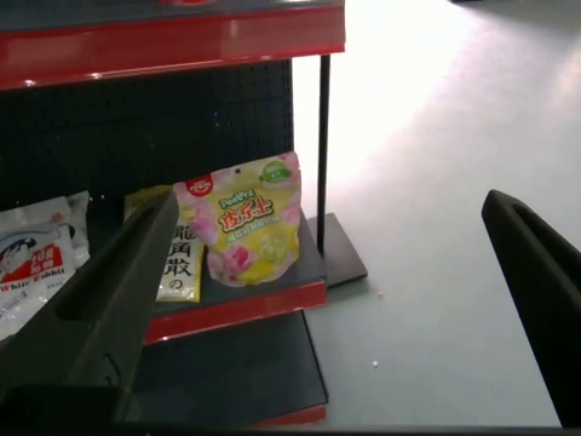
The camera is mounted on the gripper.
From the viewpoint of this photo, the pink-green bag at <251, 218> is 0.585 metres away.
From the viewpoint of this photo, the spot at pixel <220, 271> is 0.632 metres away.
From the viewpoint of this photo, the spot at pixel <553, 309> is 0.087 metres away.
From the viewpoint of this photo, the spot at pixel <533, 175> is 1.725 metres away.
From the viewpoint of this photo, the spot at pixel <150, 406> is 0.910 metres away.
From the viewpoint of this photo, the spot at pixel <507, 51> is 2.467 metres away.
